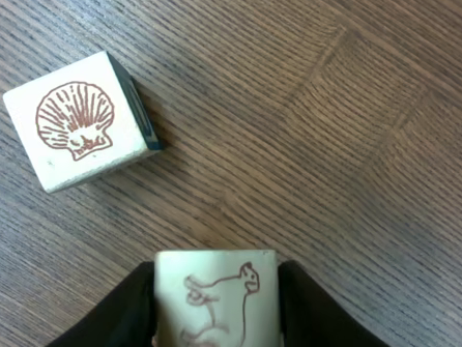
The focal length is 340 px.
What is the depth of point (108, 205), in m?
0.120
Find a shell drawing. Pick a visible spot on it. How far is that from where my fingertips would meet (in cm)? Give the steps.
Where the fingertips would meet: at (217, 280), depth ≈ 9.5 cm
Shell drawing: at (77, 108), depth ≈ 8.9 cm
Ahead = object depth − fingertip depth = 8.9 − 9.5 = -0.6 cm
Right of the fingertips ≈ -3.7 cm
Down from the fingertips ≈ -4.8 cm
Straight-line distance = √(ahead² + right² + down²) = √((-0.6)² + (-3.7)² + (-4.8)²) = 6.1 cm
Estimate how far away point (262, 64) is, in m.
0.121
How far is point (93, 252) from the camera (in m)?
0.121
